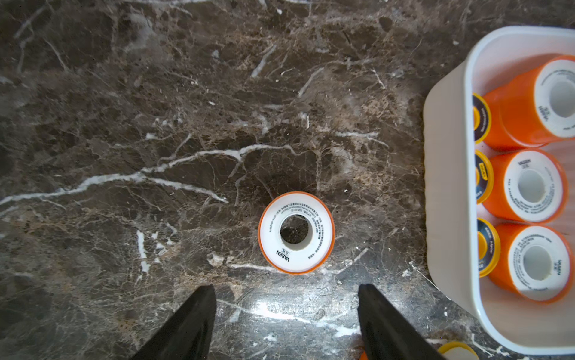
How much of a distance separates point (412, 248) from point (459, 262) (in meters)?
0.056

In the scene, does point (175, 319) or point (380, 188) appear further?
point (380, 188)

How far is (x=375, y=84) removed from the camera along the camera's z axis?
22.7 cm

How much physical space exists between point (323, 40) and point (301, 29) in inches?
1.08

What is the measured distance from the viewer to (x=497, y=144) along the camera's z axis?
21.8 cm

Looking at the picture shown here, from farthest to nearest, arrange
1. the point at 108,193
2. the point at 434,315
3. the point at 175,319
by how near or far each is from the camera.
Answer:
the point at 434,315 → the point at 108,193 → the point at 175,319

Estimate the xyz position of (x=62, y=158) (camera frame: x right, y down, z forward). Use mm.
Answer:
(-224, -20, 197)

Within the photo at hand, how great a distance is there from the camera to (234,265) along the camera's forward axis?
0.206 m

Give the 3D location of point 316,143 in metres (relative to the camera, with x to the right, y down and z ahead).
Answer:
(0.031, -0.037, 0.219)

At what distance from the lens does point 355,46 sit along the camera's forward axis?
228 mm

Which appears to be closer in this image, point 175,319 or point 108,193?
point 175,319

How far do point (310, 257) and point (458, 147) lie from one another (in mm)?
152

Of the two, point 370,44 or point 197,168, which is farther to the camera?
point 370,44

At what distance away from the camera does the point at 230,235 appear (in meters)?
0.207

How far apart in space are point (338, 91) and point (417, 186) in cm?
13.0

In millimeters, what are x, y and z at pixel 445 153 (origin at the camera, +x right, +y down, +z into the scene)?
(141, -22, 182)

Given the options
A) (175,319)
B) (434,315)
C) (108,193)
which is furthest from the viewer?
(434,315)

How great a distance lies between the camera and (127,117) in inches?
8.02

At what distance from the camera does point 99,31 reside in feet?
0.675

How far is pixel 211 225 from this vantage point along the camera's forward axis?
8.09 inches

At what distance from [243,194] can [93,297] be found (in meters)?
0.171

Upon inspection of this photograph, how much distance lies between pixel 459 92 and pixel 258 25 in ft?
0.661

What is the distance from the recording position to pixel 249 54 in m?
0.217
